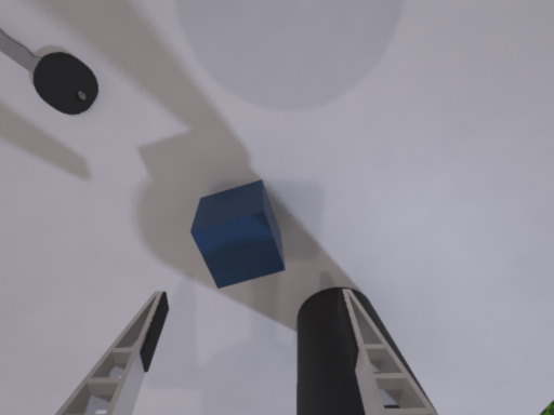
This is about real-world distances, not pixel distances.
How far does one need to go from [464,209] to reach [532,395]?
185 millimetres

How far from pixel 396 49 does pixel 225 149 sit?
85mm

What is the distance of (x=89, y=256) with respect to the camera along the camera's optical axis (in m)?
0.186

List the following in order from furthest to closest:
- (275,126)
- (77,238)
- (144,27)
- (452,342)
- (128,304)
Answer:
(452,342)
(128,304)
(77,238)
(275,126)
(144,27)

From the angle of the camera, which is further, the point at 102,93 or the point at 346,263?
the point at 346,263

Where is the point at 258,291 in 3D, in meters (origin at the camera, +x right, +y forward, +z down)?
(-0.011, 0.203, 0.048)

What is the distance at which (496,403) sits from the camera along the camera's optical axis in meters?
0.267

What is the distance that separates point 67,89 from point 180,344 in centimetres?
15.4

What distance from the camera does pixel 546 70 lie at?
0.155 meters

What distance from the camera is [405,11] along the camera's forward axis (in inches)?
5.56

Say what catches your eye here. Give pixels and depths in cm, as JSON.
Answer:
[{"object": "block", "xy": [238, 235], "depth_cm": 14.8}, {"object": "cup", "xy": [330, 358], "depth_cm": 15.9}, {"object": "key", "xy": [55, 77], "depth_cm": 14.2}]

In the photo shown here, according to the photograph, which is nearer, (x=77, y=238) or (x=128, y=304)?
(x=77, y=238)

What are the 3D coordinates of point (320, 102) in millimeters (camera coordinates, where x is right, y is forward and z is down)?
(19, 156, -46)

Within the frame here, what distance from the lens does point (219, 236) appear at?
147 mm

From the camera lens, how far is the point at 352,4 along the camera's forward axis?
0.456ft

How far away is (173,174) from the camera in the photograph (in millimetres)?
167

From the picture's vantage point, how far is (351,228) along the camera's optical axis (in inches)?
7.36

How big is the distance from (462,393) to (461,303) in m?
0.091
